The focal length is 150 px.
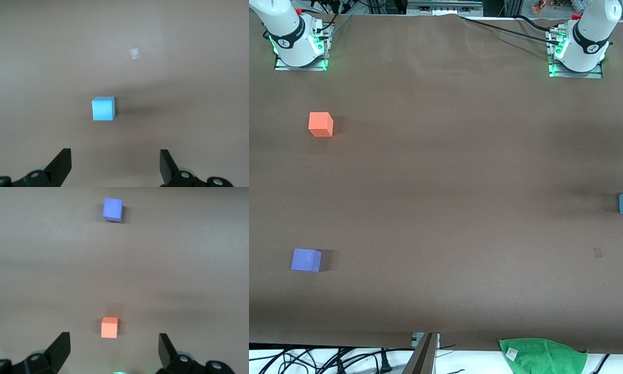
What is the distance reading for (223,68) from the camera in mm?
461

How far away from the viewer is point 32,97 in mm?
514

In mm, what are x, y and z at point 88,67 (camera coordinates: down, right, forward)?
(-89, -120, 481)

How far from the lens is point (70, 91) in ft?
1.649

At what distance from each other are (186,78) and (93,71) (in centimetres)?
29.5

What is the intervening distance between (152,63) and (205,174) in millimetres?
443

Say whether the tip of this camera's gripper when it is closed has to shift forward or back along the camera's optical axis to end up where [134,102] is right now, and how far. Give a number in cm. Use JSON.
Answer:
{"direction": "forward", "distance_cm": 33.6}

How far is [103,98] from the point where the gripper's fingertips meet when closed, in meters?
0.320

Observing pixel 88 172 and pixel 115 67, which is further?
pixel 88 172

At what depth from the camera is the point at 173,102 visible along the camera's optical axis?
1.615 ft

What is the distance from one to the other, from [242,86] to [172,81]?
22.0cm

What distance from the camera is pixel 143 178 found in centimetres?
56.2

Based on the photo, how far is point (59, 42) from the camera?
18.38 inches

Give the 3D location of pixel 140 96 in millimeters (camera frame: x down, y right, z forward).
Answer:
(3, 49, 494)

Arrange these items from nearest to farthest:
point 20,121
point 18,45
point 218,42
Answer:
point 218,42 < point 18,45 < point 20,121

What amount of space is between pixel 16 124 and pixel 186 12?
672 millimetres

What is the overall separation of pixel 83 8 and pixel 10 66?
1.007ft

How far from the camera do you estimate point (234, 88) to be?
47.3 centimetres

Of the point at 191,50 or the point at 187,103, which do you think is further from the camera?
the point at 187,103

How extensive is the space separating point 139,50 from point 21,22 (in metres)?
0.372

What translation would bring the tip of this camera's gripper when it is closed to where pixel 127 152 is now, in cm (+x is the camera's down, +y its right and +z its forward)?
(14.6, 1.6, 37.9)

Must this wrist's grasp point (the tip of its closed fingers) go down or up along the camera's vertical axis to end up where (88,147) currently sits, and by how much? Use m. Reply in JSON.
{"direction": "down", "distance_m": 0.127}

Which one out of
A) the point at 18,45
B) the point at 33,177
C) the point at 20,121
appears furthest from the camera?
the point at 20,121

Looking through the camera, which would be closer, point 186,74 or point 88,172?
point 186,74

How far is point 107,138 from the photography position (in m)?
0.534

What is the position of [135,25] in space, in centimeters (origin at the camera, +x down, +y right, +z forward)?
(-20.7, 3.0, 44.4)

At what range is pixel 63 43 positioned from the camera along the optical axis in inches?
18.38
